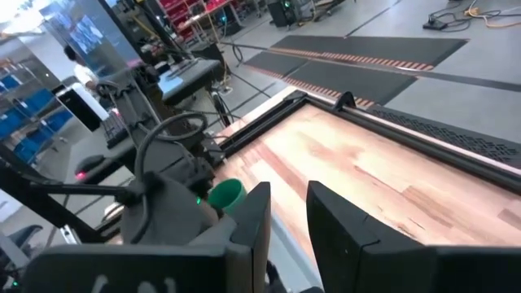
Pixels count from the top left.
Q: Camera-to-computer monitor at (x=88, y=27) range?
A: The computer monitor at (x=88, y=27) sits about 111.3 cm away.
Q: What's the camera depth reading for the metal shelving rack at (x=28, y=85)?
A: Close to 454.5 cm.
